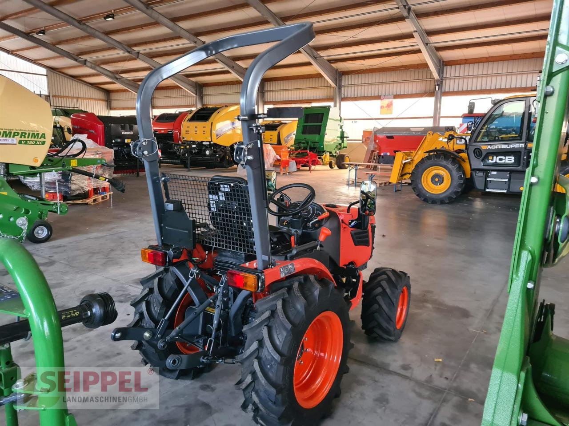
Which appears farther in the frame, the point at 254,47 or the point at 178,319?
the point at 254,47

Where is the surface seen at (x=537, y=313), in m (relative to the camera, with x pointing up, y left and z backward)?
(-0.46, -1.16, -1.89)

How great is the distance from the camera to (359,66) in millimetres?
19141

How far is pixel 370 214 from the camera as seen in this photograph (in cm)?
305

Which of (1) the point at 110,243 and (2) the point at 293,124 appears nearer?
(1) the point at 110,243

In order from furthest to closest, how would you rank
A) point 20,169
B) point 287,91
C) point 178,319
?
point 287,91, point 20,169, point 178,319

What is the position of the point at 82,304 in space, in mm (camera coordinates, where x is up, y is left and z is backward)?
(-297, 653, -1336)

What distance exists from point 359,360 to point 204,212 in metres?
1.49

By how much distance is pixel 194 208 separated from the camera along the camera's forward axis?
8.18 ft

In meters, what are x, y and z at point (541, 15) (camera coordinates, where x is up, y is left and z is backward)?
(6.19, -8.06, -12.93)

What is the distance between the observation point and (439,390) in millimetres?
2557

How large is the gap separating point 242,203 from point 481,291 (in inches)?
121

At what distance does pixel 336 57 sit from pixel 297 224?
56.2ft

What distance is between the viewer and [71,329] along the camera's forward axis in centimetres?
324

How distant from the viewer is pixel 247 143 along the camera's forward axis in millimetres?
1863

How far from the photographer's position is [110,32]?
18.7 metres

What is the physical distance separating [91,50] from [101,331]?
22306 millimetres

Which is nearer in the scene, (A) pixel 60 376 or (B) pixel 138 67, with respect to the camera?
(A) pixel 60 376

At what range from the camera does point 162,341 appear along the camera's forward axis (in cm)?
229

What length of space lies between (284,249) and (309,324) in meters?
0.65

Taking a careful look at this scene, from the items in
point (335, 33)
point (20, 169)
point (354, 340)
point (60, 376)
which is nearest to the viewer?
point (60, 376)

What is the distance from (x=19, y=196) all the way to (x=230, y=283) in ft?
15.6

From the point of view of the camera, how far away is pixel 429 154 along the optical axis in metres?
9.35
